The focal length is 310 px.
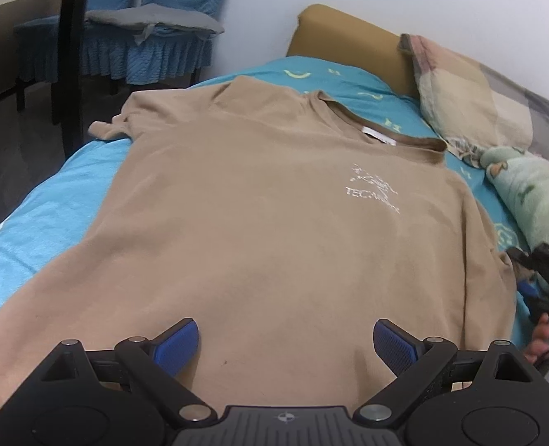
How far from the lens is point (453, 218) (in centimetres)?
30.1

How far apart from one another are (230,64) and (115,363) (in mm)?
1177

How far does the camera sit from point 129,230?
0.185 metres

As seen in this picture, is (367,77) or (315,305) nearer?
(315,305)

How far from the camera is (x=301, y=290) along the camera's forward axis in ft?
0.622

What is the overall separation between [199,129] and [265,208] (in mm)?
124

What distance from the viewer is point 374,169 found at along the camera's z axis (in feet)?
1.070

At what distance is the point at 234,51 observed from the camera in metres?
1.021

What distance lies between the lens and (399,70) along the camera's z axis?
0.767m

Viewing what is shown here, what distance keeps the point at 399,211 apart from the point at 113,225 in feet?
0.788

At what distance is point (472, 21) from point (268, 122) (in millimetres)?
922

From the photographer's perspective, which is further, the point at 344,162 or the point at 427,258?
the point at 344,162

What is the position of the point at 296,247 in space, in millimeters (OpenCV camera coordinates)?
(16, 17, 216)

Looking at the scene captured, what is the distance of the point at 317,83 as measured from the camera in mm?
554

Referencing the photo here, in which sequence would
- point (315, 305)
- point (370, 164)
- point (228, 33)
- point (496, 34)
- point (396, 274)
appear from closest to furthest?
1. point (315, 305)
2. point (396, 274)
3. point (370, 164)
4. point (496, 34)
5. point (228, 33)

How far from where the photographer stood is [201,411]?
0.058 m

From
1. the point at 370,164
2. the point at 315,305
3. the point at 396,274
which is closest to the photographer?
the point at 315,305

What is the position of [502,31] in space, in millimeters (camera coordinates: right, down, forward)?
(743, -669, 661)

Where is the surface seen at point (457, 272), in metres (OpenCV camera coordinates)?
(0.164, 0.042, 0.239)

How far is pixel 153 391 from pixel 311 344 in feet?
0.380

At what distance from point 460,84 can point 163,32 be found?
0.799 meters

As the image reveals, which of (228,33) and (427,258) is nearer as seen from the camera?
(427,258)

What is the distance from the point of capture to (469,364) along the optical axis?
7.6 centimetres
